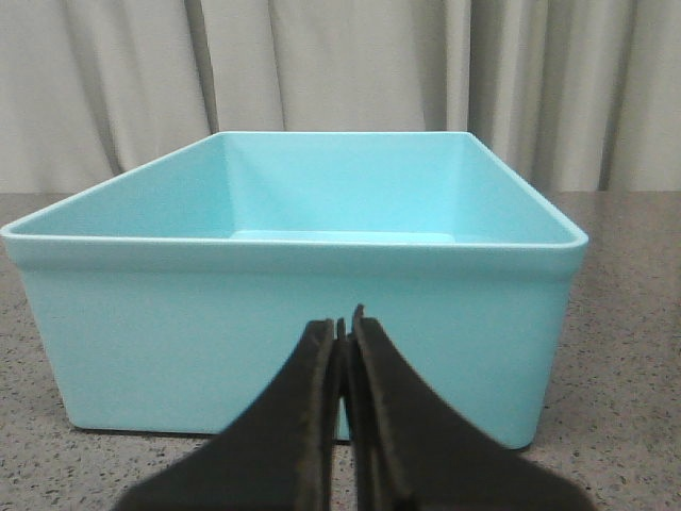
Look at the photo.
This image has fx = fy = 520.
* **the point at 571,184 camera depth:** 697 mm
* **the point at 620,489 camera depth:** 215 mm
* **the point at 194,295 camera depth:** 214 mm
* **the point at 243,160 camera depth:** 509 mm
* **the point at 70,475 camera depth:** 227 mm
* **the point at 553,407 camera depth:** 265 mm
